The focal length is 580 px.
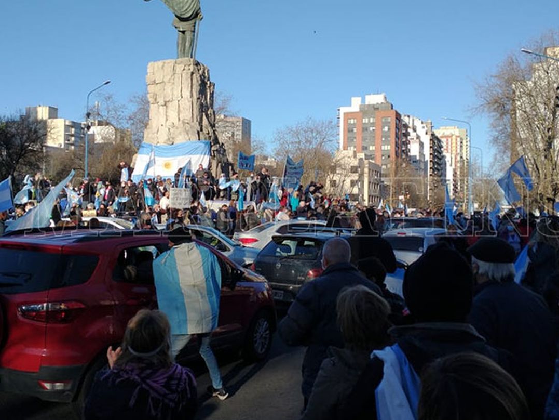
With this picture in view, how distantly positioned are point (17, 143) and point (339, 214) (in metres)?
40.0

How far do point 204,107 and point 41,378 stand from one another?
86.2ft

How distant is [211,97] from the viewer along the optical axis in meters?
32.1

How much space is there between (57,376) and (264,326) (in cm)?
340

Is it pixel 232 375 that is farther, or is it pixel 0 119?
pixel 0 119

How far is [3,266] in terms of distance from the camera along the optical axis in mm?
5351

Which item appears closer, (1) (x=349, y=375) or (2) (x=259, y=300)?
(1) (x=349, y=375)

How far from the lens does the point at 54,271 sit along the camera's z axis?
519 centimetres

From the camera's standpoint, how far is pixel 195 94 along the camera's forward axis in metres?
29.4

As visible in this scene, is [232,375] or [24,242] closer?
[24,242]

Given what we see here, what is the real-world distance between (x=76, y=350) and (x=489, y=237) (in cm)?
348

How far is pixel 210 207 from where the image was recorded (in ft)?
76.1

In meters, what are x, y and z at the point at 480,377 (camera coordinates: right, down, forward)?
(0.59, 0.49, 1.73)

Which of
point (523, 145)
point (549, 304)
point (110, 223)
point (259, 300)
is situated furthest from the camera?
point (523, 145)

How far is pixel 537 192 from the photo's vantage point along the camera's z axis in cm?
4389

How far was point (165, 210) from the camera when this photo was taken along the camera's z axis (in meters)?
20.9

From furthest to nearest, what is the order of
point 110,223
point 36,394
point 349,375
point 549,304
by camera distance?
point 110,223 → point 549,304 → point 36,394 → point 349,375

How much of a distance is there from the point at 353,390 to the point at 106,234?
455 cm

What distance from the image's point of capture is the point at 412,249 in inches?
480

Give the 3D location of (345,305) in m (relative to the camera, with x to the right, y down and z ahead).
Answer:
(0.34, 0.50, 3.06)

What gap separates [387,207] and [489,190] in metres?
9.01

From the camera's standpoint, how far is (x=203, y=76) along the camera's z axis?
30617 mm

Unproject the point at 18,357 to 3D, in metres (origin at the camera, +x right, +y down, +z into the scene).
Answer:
(-2.24, 1.27, 4.95)
